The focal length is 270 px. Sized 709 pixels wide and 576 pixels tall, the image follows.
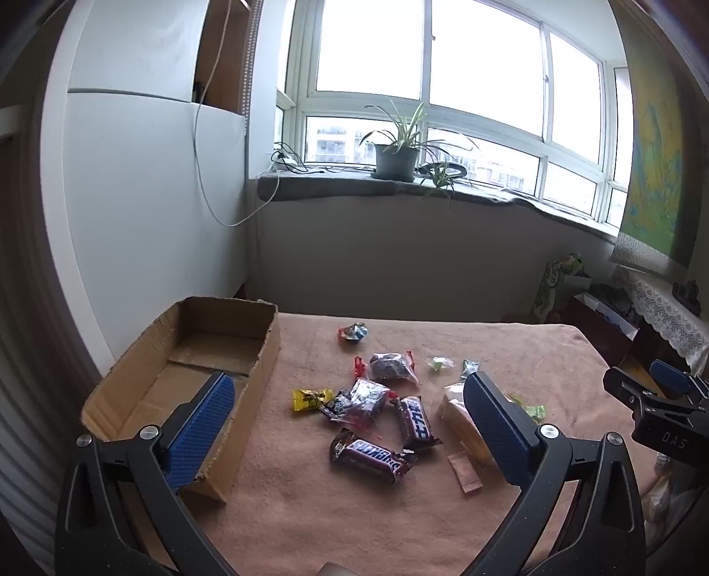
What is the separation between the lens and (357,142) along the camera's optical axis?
1363 millimetres

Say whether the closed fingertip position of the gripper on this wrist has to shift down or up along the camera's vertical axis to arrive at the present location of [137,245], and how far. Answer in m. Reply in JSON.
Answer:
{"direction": "up", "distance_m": 0.110}

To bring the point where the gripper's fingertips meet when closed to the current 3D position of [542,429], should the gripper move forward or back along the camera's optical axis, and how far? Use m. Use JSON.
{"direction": "back", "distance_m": 0.069}

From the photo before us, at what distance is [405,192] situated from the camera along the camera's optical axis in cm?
75.6

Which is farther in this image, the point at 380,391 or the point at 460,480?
the point at 380,391

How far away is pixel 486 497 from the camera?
0.187m

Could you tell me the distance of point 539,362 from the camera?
36.8 cm

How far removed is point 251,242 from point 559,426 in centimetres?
90.0

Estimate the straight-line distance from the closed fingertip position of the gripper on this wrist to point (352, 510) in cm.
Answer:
16.4

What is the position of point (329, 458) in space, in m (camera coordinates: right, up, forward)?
(-0.020, -0.161, 0.234)

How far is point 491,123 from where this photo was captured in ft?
4.085

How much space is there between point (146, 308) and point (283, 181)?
54.2 cm

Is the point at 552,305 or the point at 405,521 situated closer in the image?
the point at 405,521

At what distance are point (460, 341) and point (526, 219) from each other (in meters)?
0.664

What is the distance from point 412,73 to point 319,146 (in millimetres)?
714

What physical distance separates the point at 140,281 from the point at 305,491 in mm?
373

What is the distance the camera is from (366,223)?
0.802 m

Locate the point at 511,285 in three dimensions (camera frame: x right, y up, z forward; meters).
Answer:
(0.615, 0.037, 0.908)

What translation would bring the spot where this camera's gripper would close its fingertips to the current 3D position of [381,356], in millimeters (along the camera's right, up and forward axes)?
(40, -44, 210)

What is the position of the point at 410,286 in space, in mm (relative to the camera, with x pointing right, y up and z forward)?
(205, 30, 905)

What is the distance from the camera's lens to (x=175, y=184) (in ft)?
1.303

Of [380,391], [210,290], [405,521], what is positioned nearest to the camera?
[405,521]

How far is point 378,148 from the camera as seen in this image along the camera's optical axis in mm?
773

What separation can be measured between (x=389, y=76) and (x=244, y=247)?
1.263m

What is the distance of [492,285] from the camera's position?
2.981 ft

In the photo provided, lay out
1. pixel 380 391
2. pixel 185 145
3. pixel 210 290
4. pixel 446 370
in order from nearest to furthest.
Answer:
1. pixel 380 391
2. pixel 446 370
3. pixel 185 145
4. pixel 210 290

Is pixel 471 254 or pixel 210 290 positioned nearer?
pixel 210 290
